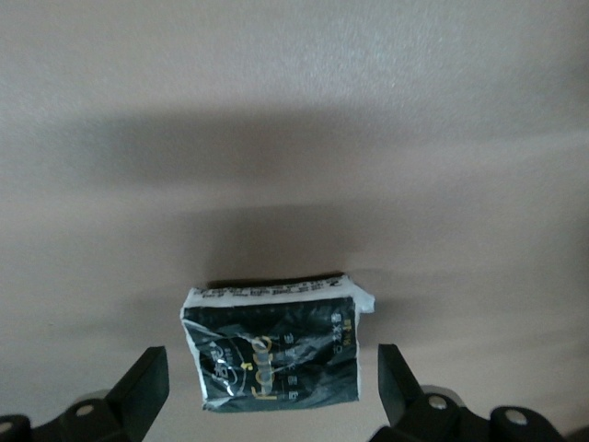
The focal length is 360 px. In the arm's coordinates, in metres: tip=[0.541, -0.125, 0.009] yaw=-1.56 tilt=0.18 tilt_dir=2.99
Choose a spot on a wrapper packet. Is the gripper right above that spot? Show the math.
Wrapper packet: pixel (273, 354)
Going straight down, the gripper lands at: (273, 352)
Error right in the picture ≈ 0.001 m
Error up in the picture ≈ 0.009 m
Picture right, in the arm's axes = (cos(yaw), sin(yaw)) = (cos(-1.56), sin(-1.56)) = (0.011, -1.000)
Picture up, in the arm's axes = (-sin(yaw), cos(yaw)) = (1.000, 0.011)
Move = error right × picture right + error up × picture up = 0.001 × (0.011, -1.000) + 0.009 × (1.000, 0.011) = (0.009, -0.001) m
New position = tip + move = (0.541, -0.125) + (0.009, -0.001) = (0.550, -0.126) m
Length of the move = √(0.009² + (-0.001)²) = 0.009 m
Lined up (within 0.02 m)? 0.009 < 0.02, so yes
